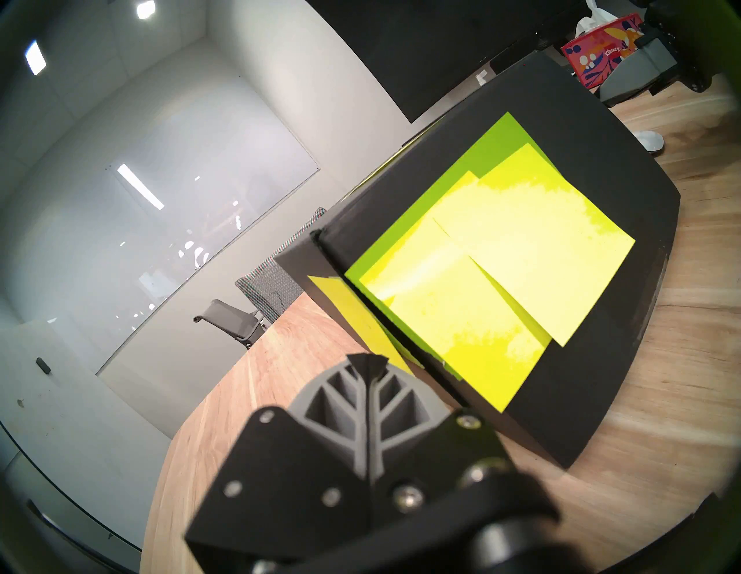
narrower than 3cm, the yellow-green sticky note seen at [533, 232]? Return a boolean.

false

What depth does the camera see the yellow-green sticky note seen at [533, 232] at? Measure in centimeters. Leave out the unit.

12.1

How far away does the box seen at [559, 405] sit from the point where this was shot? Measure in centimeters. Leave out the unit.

11.0

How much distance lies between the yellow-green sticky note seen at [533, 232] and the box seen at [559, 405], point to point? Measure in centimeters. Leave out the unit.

7.7

